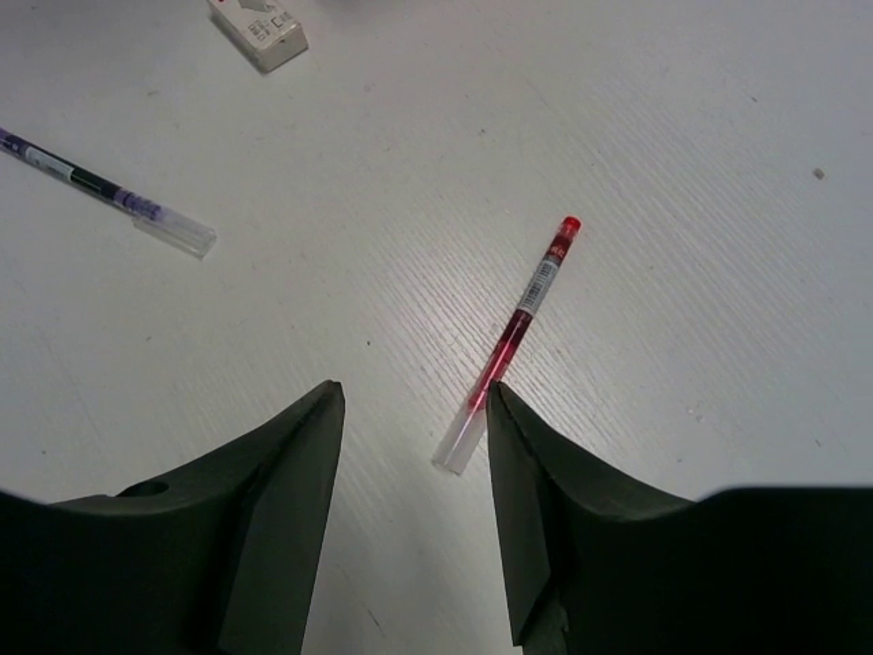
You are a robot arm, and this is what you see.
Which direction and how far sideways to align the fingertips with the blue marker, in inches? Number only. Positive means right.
-5.6

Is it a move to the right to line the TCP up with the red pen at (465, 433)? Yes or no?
yes

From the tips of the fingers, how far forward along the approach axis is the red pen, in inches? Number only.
1.7

